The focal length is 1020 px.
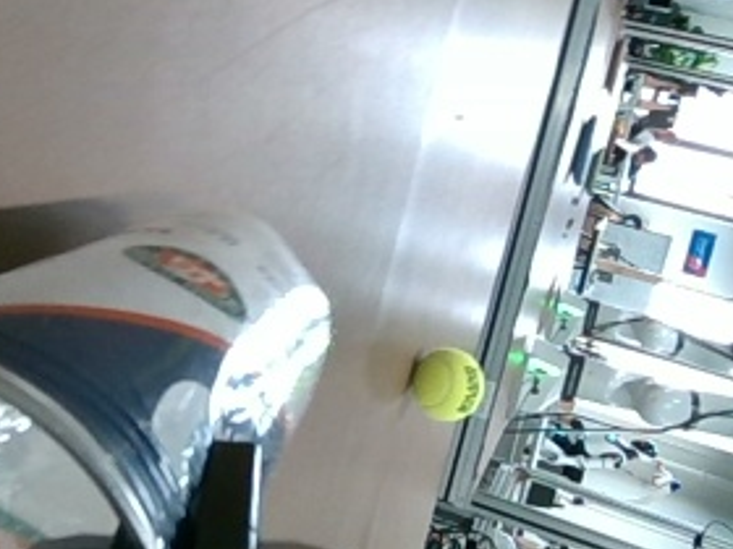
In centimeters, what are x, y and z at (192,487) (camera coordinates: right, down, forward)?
(-2.5, 3.1, 14.9)

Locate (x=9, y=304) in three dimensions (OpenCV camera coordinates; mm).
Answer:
(-55, 5, 153)

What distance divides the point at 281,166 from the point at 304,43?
5.7 centimetres

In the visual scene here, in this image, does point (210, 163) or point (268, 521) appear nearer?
point (210, 163)

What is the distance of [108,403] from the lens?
13.9cm

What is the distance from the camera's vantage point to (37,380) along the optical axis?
0.434ft

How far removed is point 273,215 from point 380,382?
1.346 feet

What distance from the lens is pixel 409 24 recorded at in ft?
2.035

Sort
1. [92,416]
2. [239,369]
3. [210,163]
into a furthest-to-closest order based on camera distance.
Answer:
1. [210,163]
2. [239,369]
3. [92,416]

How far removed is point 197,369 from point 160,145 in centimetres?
17.3

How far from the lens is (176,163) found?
34.6 centimetres

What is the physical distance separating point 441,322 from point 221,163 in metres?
0.737

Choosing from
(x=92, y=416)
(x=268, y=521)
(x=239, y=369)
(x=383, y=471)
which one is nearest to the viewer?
(x=92, y=416)

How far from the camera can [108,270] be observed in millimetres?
188

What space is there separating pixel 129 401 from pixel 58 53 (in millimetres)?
141

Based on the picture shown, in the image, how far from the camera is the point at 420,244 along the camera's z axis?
2.810ft

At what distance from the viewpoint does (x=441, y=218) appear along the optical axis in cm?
92.4

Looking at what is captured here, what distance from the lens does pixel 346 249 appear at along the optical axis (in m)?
0.620

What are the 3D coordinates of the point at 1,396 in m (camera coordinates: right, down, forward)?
(-0.048, 0.016, 0.131)

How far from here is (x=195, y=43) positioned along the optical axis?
330 millimetres

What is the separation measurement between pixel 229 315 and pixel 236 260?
3.1 cm

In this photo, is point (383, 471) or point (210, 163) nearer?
point (210, 163)
